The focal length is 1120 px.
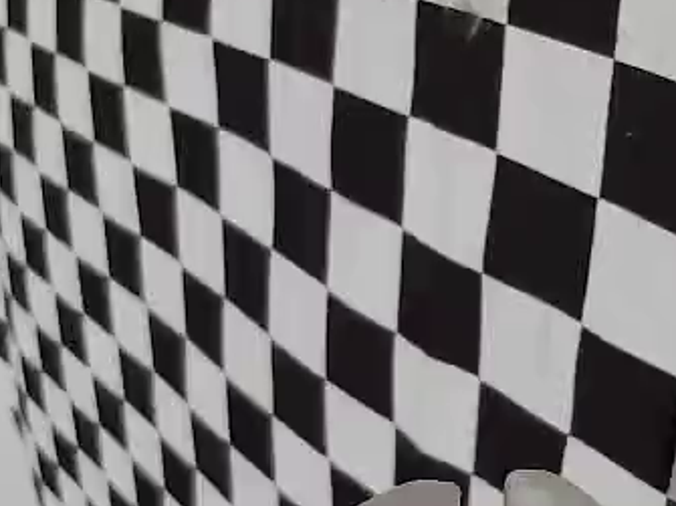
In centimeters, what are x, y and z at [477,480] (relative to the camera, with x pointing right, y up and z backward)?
(2.4, -4.0, -19.3)

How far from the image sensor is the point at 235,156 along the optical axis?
0.230m

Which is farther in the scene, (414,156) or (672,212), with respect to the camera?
(414,156)

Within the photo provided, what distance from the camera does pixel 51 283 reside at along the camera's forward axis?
34.2 centimetres

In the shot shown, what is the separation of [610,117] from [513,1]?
2.3 cm

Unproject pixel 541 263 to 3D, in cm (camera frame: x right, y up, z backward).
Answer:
(3.0, -0.1, -16.5)

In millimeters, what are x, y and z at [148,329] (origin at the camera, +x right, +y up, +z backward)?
(-51, -20, -294)

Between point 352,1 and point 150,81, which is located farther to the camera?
point 150,81

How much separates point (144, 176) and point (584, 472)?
0.143 meters

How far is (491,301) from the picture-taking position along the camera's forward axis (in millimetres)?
177

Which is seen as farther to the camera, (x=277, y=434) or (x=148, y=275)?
(x=148, y=275)

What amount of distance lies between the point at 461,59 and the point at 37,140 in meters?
0.186

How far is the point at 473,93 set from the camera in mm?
168

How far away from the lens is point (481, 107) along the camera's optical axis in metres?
0.167

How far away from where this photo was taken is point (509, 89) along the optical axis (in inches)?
6.35

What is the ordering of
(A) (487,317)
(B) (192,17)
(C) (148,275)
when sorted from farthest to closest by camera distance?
(C) (148,275)
(B) (192,17)
(A) (487,317)

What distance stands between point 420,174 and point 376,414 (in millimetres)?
54

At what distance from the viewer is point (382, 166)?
0.190 m

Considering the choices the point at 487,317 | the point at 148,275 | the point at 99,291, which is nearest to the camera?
the point at 487,317

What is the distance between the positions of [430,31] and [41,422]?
0.905 feet

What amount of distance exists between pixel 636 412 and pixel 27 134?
227mm

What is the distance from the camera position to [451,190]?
0.178 metres

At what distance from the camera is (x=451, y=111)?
173 mm
